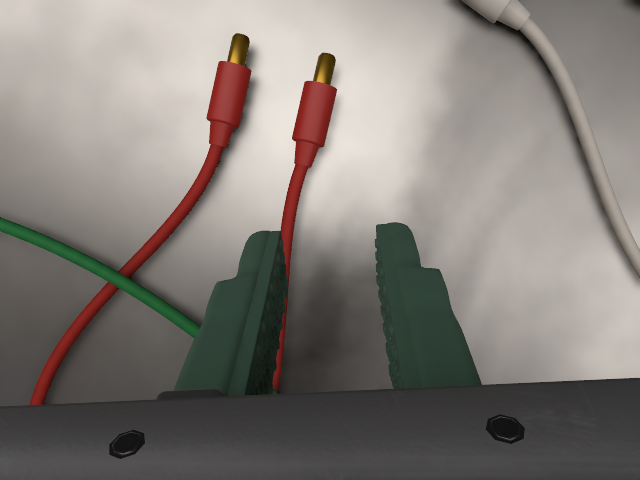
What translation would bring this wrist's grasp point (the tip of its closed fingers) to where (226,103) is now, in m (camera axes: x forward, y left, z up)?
(0.064, 0.044, 0.064)

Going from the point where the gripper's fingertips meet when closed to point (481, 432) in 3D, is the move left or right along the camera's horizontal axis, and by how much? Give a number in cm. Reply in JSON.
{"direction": "right", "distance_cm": 1.8}

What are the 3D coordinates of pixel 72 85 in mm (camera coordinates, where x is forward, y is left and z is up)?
(246, 117, 73)

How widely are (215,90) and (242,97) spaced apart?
0.039 ft

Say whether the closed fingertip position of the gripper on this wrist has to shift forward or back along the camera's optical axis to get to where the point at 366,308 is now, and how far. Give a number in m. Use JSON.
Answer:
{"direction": "forward", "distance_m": 0.080}

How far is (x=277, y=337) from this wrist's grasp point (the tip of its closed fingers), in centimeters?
3.5

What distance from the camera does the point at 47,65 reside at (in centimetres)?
24.6

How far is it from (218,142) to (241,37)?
47mm

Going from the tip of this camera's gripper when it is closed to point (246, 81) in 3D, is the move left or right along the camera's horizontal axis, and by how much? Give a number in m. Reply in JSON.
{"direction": "left", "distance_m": 0.036}

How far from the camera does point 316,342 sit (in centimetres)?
24.6

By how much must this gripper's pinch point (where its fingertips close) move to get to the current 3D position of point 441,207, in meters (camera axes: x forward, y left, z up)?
(0.075, -0.053, 0.020)

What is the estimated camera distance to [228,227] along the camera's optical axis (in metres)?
0.245

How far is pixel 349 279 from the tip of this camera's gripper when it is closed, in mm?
81

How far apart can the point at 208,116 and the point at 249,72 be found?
27 millimetres

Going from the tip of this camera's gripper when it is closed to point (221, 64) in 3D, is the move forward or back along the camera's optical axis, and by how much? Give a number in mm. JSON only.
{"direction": "forward", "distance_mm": 64}

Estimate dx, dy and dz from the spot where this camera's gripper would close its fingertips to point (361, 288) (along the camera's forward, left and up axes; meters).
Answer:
(0.079, -0.016, -0.018)

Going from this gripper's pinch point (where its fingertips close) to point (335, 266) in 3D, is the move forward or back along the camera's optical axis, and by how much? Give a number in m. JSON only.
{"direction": "forward", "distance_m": 0.079}

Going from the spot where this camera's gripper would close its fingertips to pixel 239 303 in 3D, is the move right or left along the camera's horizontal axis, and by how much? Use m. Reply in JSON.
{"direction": "left", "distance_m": 0.022}

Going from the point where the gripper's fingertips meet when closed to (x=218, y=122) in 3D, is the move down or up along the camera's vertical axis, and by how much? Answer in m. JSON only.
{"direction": "up", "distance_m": 0.057}

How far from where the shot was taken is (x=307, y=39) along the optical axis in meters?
0.238
